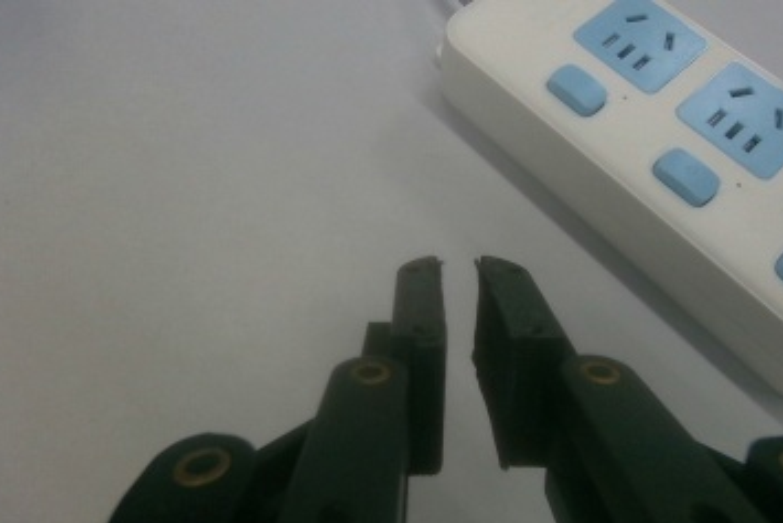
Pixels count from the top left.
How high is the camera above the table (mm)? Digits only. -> 148
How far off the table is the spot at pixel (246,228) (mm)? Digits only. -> 0
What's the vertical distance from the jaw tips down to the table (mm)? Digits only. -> 41
